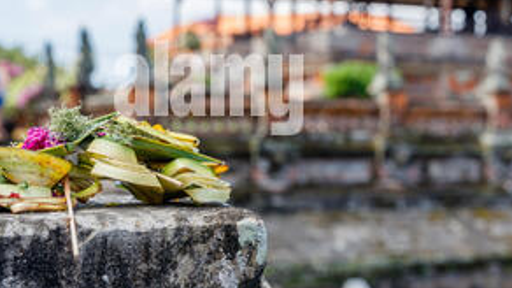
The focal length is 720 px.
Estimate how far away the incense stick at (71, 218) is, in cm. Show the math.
Opposite edges: (66, 179), (76, 258)
Real span: about 19.6 cm
Span in pixels = sqrt((76 - 66)^2 + (258 - 179)^2) = 80 px
Distance from the camera = focal length * real span / span in pixels = 720 * 19.6 / 80 = 176.4 cm
